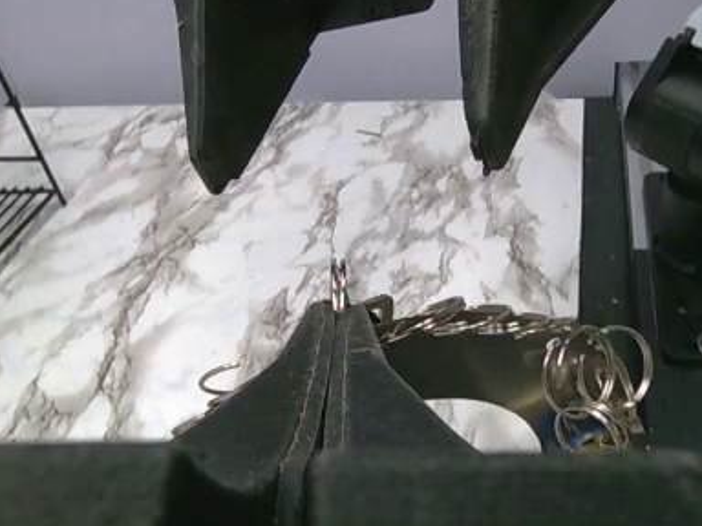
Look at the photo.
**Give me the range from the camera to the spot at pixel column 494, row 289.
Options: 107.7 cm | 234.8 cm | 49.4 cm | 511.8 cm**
49.4 cm

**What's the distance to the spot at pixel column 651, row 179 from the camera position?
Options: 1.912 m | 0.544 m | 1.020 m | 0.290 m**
0.544 m

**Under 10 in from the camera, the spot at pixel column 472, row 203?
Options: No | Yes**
No

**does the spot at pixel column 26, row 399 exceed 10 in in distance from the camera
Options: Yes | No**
Yes

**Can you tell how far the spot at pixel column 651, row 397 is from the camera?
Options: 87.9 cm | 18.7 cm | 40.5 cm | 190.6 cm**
40.5 cm

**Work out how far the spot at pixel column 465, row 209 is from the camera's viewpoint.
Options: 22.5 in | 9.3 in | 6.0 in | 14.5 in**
22.5 in

